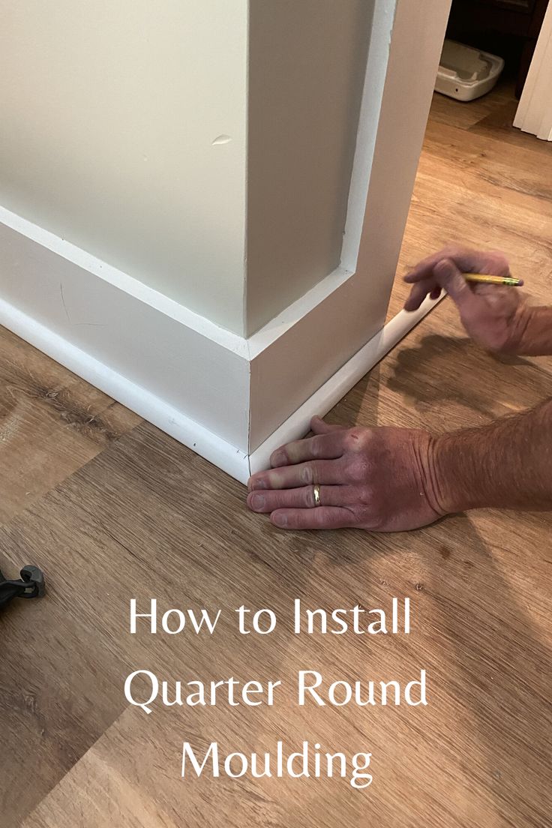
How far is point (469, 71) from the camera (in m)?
1.52
